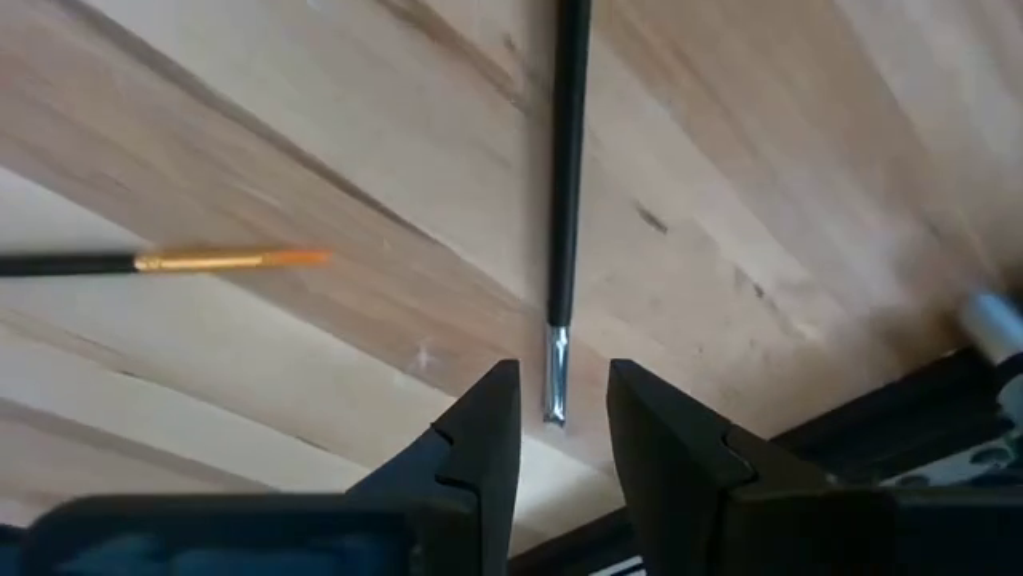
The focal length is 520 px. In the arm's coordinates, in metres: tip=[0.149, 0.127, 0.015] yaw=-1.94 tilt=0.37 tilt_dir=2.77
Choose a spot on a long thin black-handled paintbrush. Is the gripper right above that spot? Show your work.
Long thin black-handled paintbrush: at (563, 191)
Spot straight below the gripper: (564, 289)
Offset right in the image ~ -0.001 m
Offset up in the image ~ 0.028 m
Image right, in the arm's axes = (cos(yaw), sin(yaw)) = (cos(-1.94), sin(-1.94)) = (-0.361, -0.933)
Image up, in the arm's axes = (-sin(yaw), cos(yaw)) = (0.933, -0.361)
Move = offset right * image right + offset up * image up = -0.001 * (-0.361, -0.933) + 0.028 * (0.933, -0.361) = (0.026, -0.009) m
New position = tip + move = (0.149, 0.127) + (0.026, -0.009) = (0.175, 0.118) m
Distance to move = sqrt(0.026**2 + (-0.009)**2) = 0.028 m
Lined up (within 0.02 m)? 0.028 >= 0.02, so no
